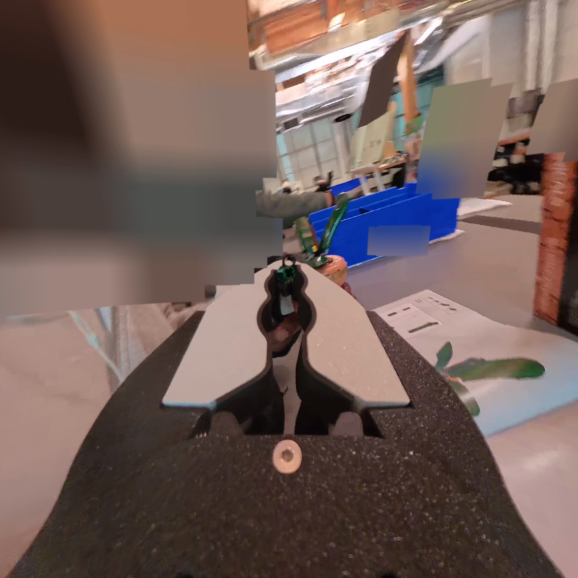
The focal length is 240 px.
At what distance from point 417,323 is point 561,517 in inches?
7.36

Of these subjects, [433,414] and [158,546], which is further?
[433,414]

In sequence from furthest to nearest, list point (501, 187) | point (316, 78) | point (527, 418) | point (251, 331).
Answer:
point (316, 78)
point (501, 187)
point (527, 418)
point (251, 331)

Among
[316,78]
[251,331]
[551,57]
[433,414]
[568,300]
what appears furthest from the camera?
[316,78]

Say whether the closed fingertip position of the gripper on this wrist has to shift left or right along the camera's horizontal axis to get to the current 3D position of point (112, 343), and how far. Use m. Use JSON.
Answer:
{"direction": "left", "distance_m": 0.136}

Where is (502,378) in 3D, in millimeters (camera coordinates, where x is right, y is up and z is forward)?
(162, -68, 184)

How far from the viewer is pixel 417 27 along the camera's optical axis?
4.11m

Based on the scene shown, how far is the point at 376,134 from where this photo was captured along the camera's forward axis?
101.7cm

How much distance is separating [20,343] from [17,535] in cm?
10.0

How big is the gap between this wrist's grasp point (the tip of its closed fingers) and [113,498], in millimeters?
115

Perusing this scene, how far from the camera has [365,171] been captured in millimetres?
1105

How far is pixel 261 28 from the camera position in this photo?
11.739 ft

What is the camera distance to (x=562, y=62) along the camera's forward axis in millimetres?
3644

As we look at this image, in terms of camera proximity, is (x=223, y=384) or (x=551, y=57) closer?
(x=223, y=384)

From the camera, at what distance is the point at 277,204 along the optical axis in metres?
0.83

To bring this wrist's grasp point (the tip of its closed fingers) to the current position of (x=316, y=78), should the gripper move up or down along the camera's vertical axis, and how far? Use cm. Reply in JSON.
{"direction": "up", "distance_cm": 424.3}

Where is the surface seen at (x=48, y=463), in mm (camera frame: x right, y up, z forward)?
(-140, -101, 141)

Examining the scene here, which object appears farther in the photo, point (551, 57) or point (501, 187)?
point (551, 57)

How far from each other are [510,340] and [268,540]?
271 millimetres

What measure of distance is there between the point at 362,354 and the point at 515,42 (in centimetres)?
678.6

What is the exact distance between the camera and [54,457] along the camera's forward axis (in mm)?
144

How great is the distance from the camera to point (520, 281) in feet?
1.01

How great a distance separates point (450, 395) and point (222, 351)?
0.07 metres

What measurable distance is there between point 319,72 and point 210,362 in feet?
21.24

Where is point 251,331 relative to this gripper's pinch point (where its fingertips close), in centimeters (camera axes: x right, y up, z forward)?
(-1.2, -2.5, -5.9)

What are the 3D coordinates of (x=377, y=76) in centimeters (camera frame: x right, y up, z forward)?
(38.9, 93.9, 106.9)

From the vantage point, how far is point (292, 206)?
0.83 metres
